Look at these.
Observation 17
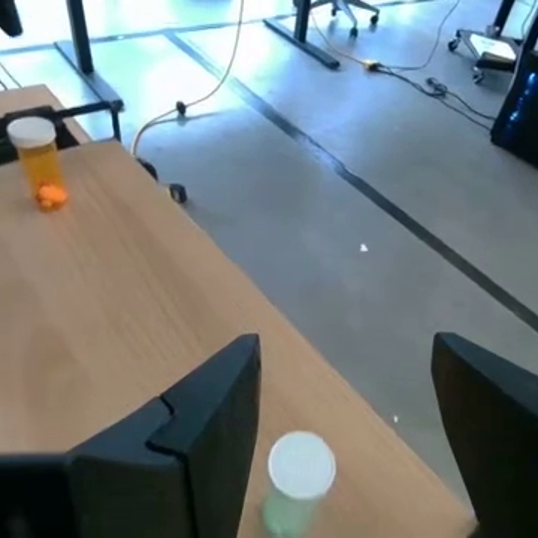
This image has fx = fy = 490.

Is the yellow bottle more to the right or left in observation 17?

left

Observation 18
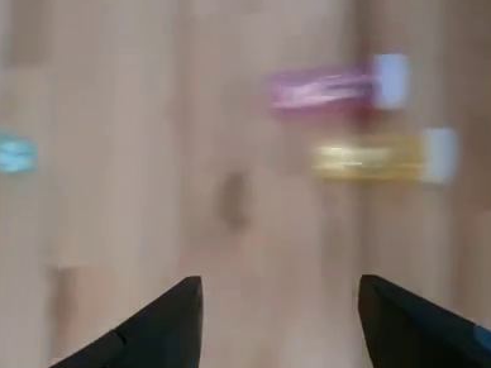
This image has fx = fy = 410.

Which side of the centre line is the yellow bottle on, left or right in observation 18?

right

